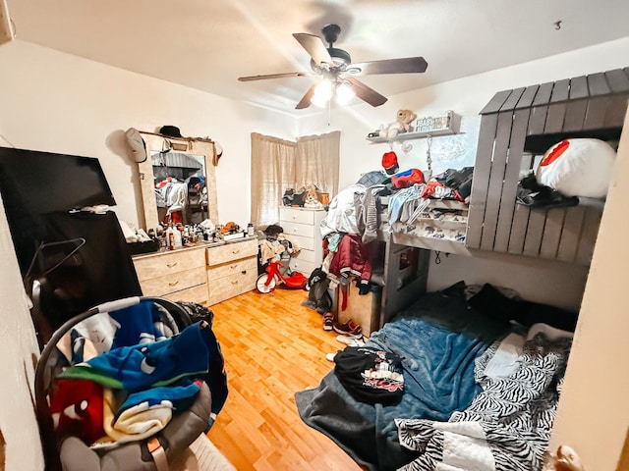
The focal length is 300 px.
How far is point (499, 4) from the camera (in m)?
1.71
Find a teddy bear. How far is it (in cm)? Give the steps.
Position in the image: (399, 124)
Edge pixels: (380, 136), (414, 113)
Span in the image = √((414 - 380)² + (136 - 113)²) = 41 px
Physical span ≈ 39.2 cm
Depth = focal length × physical span / span in the image = 300 × 39.2 / 41 = 286.8 cm
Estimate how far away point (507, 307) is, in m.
2.36
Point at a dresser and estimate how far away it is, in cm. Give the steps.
Position in the image: (200, 271)
Edge pixels: (138, 279), (257, 265)
Span in the image = √((257 - 138)² + (279 - 265)²) = 120 px
Physical span ≈ 114.9 cm
Depth = focal length × physical span / span in the image = 300 × 114.9 / 120 = 287.2 cm
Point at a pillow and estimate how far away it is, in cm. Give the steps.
Position in the image: (578, 168)
Edge pixels: (536, 172), (612, 165)
Span in the image = √((612 - 536)² + (172 - 165)²) = 76 px
Physical span ≈ 39.2 cm
Depth = focal length × physical span / span in the image = 300 × 39.2 / 76 = 154.7 cm
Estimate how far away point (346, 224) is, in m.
2.48
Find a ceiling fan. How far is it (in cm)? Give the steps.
Position in the image: (340, 70)
Edge pixels: (240, 78), (425, 70)
Span in the image = √((425 - 240)² + (78 - 70)²) = 185 px
Physical span ≈ 119.9 cm
Depth = focal length × physical span / span in the image = 300 × 119.9 / 185 = 194.4 cm
